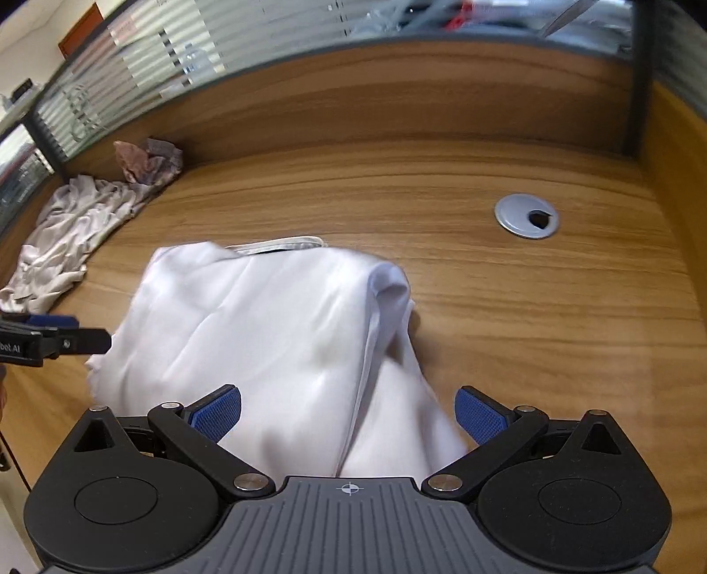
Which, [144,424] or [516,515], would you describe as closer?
[516,515]

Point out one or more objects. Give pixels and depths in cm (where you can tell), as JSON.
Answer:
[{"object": "wooden desk", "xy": [508, 300], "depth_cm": 22.3}, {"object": "silver round cable grommet", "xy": [527, 217]}, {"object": "folded white satin garment", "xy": [265, 336], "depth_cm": 20.0}]

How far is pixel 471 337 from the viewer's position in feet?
0.706

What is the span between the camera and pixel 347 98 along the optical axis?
35.7cm

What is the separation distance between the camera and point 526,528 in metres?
0.041

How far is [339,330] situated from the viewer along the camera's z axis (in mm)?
175

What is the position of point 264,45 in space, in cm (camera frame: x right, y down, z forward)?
(-11.4, -33.7, 31.8)

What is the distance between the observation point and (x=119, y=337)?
24.3 centimetres

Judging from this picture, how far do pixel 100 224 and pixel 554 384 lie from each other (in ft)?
2.350

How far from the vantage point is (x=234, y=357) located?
19.6 centimetres

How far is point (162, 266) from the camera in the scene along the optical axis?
272mm

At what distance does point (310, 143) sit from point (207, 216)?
0.175 m

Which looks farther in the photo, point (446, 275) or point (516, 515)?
point (446, 275)

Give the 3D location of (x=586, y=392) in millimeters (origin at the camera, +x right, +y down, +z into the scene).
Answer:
(151, 56, 171)

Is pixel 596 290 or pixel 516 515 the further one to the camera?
pixel 596 290

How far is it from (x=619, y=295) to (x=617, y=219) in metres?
0.096

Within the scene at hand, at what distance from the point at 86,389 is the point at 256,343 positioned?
26.3cm

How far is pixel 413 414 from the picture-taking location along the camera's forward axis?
6.17 inches
